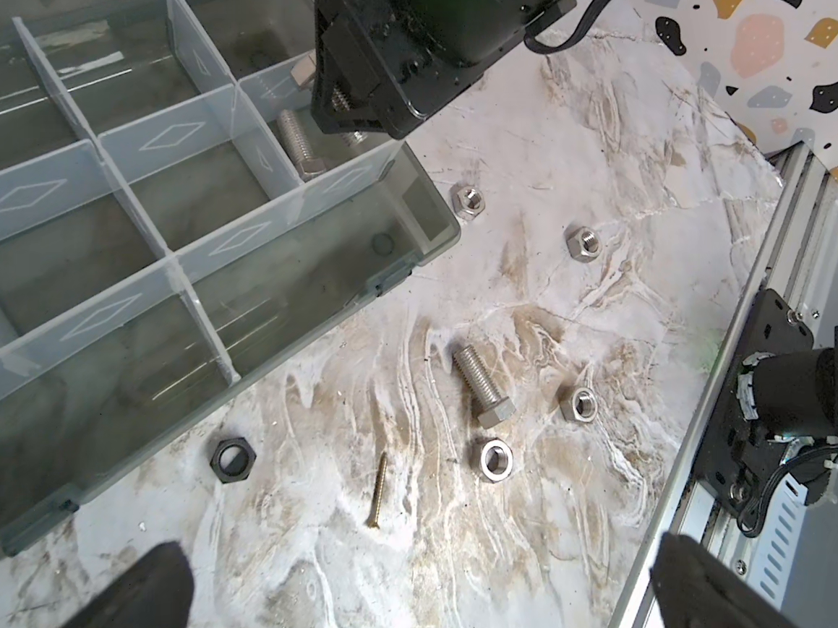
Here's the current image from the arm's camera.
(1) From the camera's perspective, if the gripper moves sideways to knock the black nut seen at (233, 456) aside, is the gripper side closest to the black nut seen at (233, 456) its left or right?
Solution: left
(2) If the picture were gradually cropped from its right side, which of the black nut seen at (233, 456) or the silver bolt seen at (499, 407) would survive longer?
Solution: the black nut
